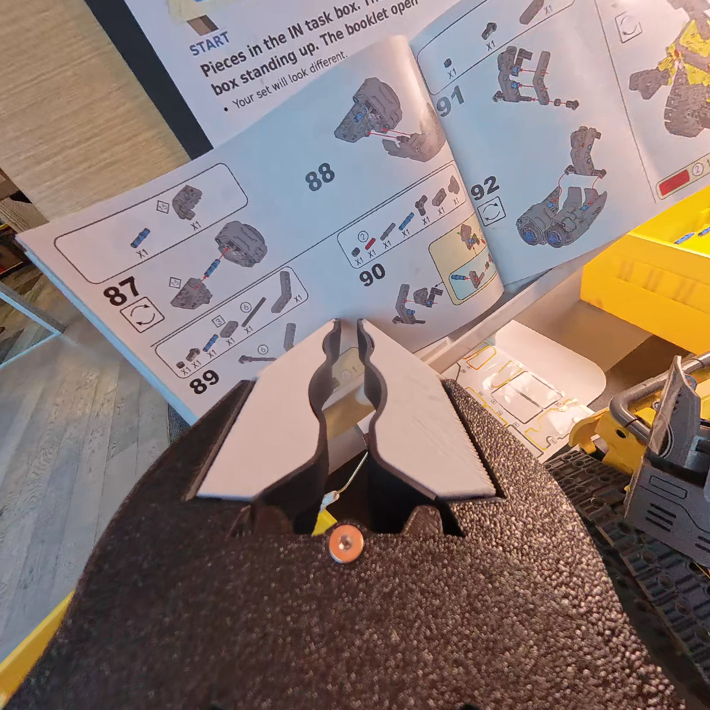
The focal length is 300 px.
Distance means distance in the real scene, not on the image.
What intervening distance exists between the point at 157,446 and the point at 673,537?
67.59 inches

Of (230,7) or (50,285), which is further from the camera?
(50,285)

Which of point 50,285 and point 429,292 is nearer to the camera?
point 429,292

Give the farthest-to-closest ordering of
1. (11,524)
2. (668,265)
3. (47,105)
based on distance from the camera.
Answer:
(11,524), (668,265), (47,105)

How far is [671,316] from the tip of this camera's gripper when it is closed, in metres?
0.308

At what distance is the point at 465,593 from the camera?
0.046 m

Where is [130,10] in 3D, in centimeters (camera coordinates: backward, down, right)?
(-10.7, -12.4, -8.1)

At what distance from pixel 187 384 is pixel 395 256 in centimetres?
11.2

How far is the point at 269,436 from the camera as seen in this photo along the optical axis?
77mm

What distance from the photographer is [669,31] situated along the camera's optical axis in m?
0.144

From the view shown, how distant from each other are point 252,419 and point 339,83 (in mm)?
142

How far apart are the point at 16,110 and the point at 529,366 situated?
0.383 m

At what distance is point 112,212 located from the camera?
111 mm

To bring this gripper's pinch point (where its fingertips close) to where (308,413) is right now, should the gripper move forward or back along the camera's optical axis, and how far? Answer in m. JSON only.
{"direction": "back", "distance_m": 0.069}

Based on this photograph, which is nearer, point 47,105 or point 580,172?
point 47,105

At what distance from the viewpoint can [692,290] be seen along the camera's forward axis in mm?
241

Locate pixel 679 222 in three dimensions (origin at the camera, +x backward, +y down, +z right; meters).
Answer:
(-0.341, -0.151, 0.372)

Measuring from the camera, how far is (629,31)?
0.142 meters

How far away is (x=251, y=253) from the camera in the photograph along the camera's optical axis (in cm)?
12.8

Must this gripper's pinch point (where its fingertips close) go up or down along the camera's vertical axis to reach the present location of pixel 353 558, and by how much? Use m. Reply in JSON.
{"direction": "down", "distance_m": 0.049}

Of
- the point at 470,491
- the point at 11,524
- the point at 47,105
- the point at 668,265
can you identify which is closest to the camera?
the point at 470,491

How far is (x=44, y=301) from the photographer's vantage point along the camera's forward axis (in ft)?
13.020

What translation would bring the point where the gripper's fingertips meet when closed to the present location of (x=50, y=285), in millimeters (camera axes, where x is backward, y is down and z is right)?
(-4332, -1029, -4579)

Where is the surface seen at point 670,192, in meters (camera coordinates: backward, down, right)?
(-0.152, -0.083, 0.161)

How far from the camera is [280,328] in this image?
13.8 centimetres

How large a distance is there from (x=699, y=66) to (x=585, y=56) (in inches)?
2.35

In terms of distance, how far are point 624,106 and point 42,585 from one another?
191.3cm
